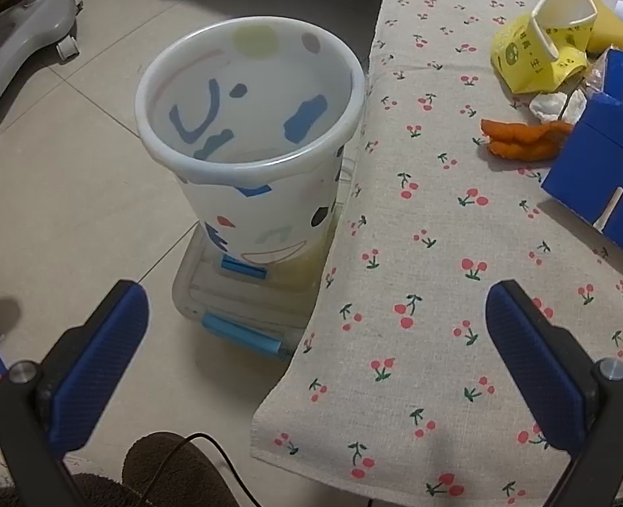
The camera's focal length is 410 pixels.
Camera-to-table at column 399, row 284 range? [cm] Digits only.
20.8
Camera-to-crushed yellow cup at column 547, row 47 range? [cm] Digits only.
20.5
Camera-to-floor at column 82, row 179 range? [cm] Digits only.
65.1
Camera-to-point at column 158, row 24 range? [cm] Digits only.
87.3
